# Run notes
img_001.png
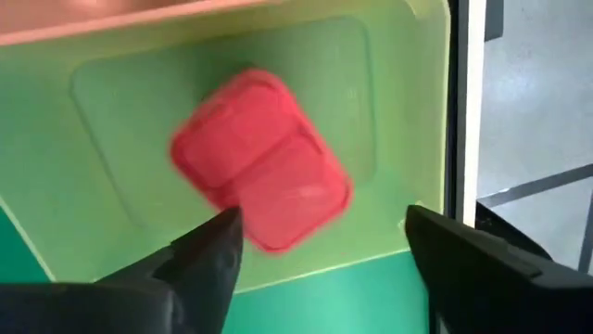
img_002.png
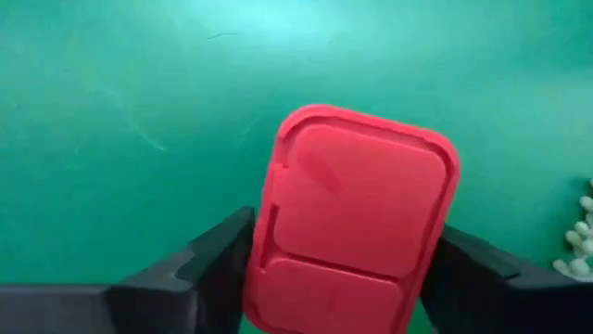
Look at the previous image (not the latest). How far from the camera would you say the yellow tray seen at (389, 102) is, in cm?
17.4 cm

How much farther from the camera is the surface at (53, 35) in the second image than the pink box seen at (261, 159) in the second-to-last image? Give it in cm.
4.3 cm

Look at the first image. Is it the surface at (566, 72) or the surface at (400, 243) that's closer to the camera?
the surface at (400, 243)

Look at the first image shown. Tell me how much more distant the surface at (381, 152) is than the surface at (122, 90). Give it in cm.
2.8 cm

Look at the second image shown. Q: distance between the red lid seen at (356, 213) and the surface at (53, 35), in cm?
17.6 cm

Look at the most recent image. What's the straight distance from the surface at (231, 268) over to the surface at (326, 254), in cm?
2.5 cm

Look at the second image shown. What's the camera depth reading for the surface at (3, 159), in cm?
16.5 cm

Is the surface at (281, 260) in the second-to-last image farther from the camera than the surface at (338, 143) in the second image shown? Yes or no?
yes

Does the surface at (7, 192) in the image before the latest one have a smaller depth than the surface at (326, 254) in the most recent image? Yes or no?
no

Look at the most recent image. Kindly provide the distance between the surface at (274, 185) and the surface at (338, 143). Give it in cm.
2.0 cm

